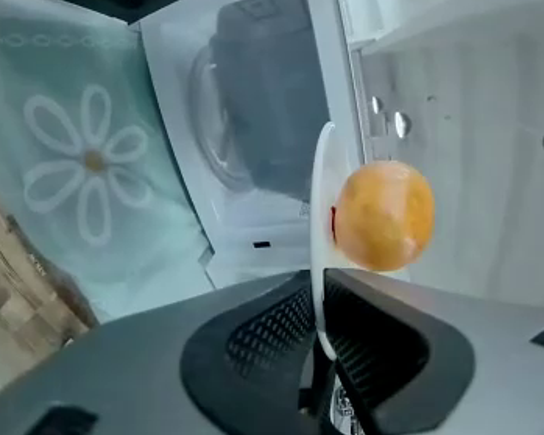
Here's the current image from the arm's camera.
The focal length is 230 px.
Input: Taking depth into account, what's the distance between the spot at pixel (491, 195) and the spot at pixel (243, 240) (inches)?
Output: Around 166.7 in, point to point.
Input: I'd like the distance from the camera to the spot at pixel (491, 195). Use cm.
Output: Depth: 276.8 cm.
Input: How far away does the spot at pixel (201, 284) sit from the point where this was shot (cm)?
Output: 34.6 cm, roughly.
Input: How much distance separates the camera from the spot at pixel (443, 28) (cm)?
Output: Somewhere near 138.9 cm.
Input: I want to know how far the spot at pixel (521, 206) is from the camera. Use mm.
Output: Its depth is about 2177 mm.
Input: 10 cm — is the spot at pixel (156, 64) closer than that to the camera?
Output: No.
